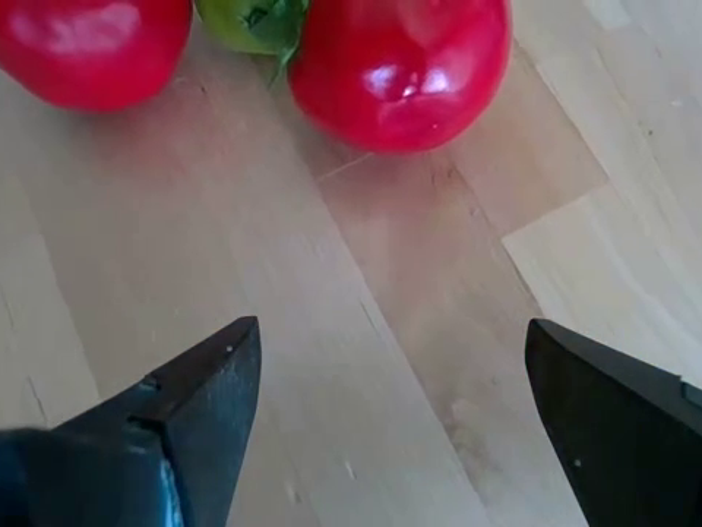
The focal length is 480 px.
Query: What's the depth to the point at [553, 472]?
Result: 5.7 in
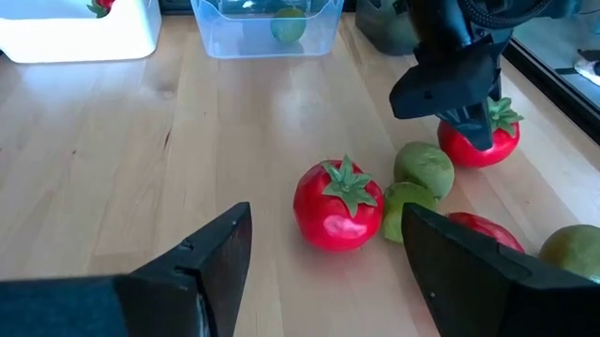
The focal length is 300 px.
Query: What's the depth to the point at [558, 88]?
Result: 15.4 in
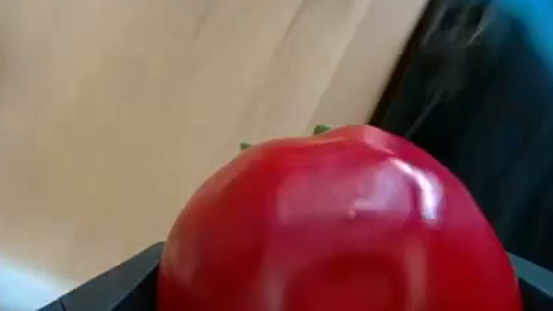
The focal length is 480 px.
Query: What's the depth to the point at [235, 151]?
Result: 11.7 in
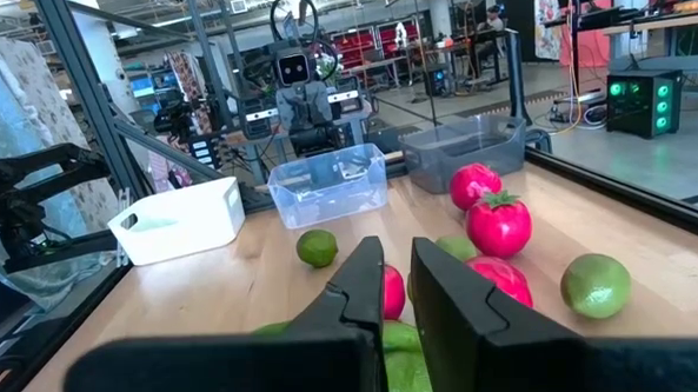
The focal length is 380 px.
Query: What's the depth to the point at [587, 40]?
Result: 151.7 in
